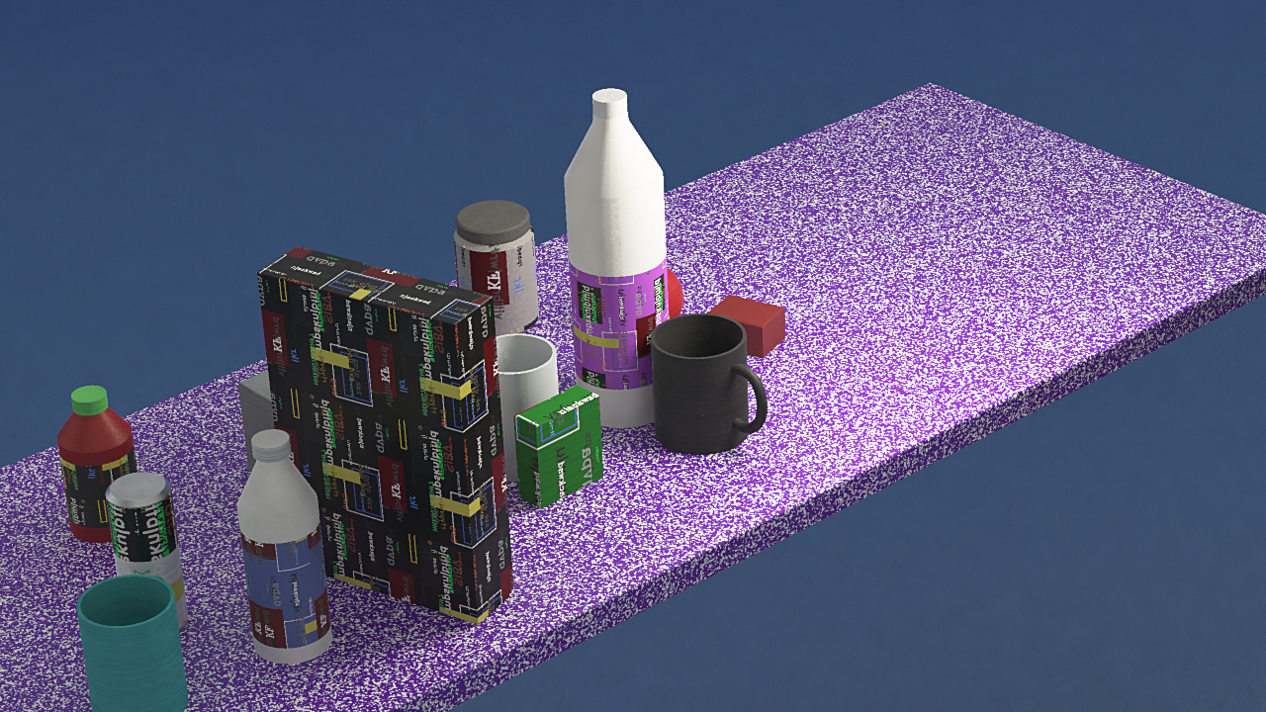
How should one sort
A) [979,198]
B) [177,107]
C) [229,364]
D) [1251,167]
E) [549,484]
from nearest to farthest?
[549,484] < [979,198] < [229,364] < [1251,167] < [177,107]

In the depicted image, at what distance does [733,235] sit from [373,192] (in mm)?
1823

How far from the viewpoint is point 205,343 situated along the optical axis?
453.4 centimetres

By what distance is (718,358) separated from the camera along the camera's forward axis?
9.126 ft

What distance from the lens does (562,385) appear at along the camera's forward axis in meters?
2.95

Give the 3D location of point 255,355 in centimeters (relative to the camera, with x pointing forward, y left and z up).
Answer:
(449.6, 53.8, 0.1)

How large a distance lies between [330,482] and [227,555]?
0.15 metres

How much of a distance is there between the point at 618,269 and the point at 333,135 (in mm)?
2413

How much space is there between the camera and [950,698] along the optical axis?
3.69 metres

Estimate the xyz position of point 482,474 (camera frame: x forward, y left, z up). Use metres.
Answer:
(2.551, 0.122, -0.096)

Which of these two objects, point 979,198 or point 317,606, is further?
point 979,198

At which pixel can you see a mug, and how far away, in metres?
[703, 385], 2.791 metres

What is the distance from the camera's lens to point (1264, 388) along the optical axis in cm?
429.2

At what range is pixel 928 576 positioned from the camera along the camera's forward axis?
3.92m

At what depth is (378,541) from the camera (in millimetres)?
2620

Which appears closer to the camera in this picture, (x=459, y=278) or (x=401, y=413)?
(x=401, y=413)

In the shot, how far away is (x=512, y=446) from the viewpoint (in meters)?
2.78

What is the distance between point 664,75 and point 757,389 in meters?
2.57
